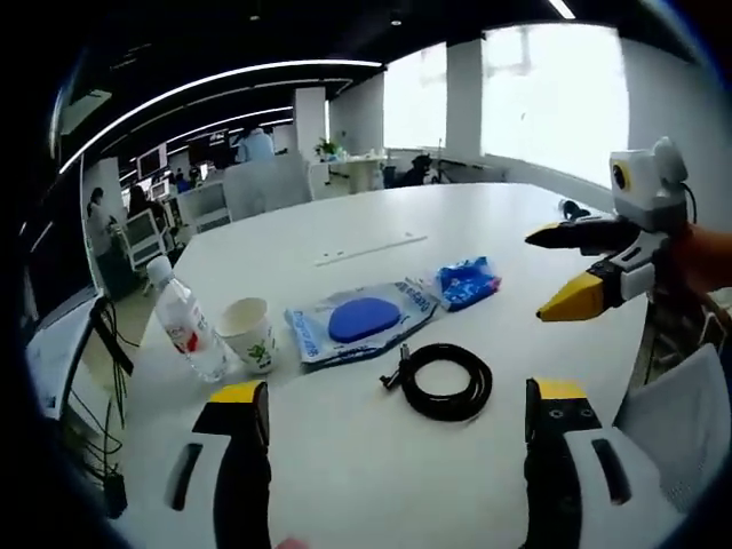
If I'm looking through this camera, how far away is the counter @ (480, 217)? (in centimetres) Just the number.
78.7

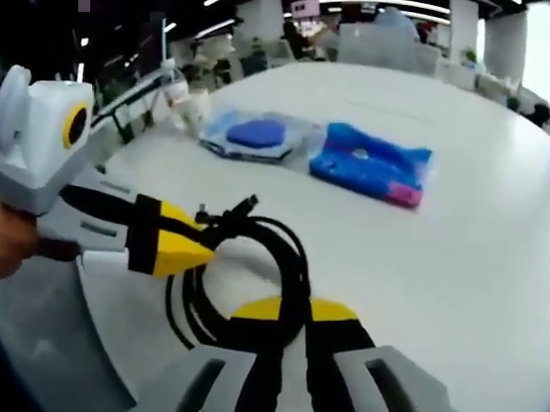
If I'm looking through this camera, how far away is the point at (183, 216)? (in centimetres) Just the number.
15.9

